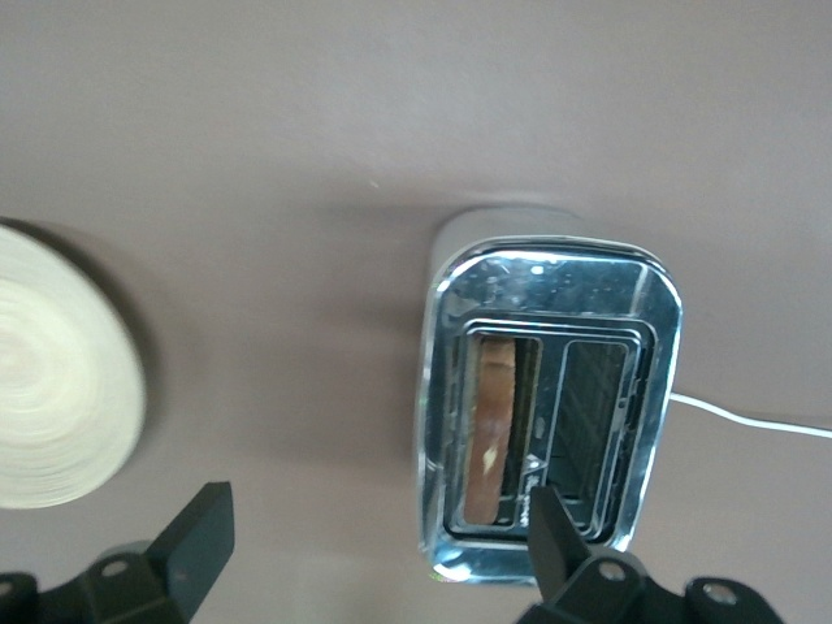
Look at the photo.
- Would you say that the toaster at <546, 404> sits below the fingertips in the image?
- No.
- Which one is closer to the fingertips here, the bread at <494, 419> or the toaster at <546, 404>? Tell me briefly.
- It's the bread that's closer.
